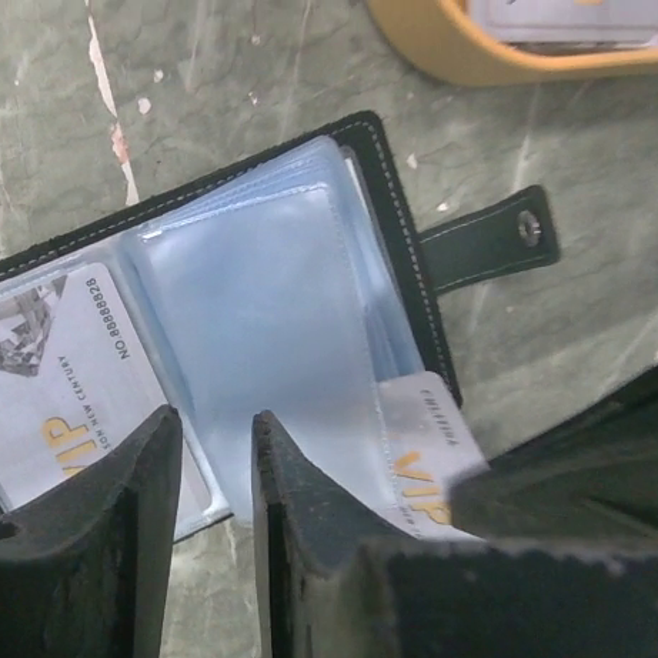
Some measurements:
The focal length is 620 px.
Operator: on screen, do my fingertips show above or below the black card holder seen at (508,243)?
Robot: In the picture, the fingertips are below the black card holder seen at (508,243).
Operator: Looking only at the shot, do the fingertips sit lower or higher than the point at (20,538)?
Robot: The fingertips are higher in the shot.
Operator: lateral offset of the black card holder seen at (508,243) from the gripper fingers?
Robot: From here, 9.3 cm right.
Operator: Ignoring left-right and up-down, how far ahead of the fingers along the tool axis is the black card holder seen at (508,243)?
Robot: Around 7.2 cm forward.
